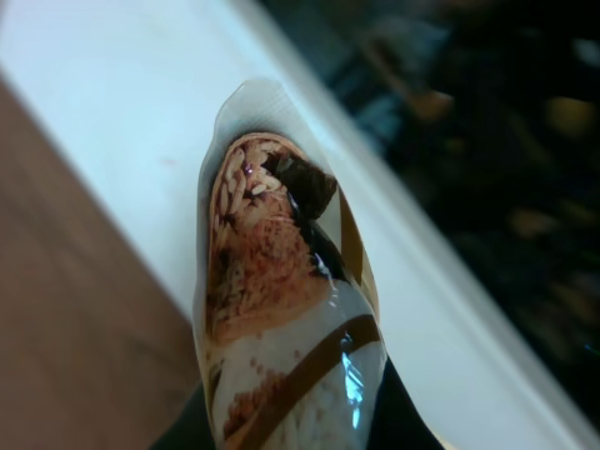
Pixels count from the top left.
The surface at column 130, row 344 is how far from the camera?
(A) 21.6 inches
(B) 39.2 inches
A
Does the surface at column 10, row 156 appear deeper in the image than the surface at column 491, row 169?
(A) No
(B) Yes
B
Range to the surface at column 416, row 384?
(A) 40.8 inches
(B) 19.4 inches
B
